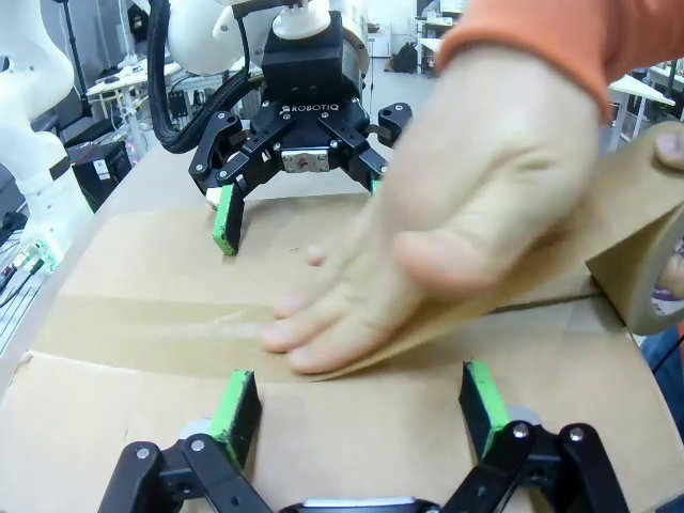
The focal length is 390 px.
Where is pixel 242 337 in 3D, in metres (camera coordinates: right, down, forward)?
(-0.049, 0.035, 0.180)

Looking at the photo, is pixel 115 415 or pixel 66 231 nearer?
pixel 115 415

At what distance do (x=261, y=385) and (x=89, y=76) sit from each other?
14.191ft

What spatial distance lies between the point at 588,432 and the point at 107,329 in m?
0.210

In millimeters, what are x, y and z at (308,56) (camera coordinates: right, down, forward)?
(-21, -129, 213)

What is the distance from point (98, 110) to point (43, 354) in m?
3.171

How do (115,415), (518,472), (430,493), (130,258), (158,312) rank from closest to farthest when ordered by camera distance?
(518,472) → (430,493) → (115,415) → (158,312) → (130,258)

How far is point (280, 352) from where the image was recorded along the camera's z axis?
17.2 cm

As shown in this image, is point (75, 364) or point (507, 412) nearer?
point (507, 412)

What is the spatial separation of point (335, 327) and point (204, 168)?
0.138 metres

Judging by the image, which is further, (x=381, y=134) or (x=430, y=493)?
(x=381, y=134)

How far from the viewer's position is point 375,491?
114mm

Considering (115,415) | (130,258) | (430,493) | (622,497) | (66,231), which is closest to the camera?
(622,497)

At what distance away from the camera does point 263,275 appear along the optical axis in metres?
0.215

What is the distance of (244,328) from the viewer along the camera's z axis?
185 millimetres

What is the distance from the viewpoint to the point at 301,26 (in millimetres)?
210

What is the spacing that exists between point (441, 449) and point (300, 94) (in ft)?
0.727

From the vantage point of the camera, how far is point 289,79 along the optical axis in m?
0.226

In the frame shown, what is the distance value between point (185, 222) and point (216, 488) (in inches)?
8.42

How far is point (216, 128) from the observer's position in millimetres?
240

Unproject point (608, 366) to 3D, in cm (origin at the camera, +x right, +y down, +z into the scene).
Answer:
(12.2, 4.6, 14.4)

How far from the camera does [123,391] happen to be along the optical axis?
0.145 meters

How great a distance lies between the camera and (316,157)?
23.6 centimetres
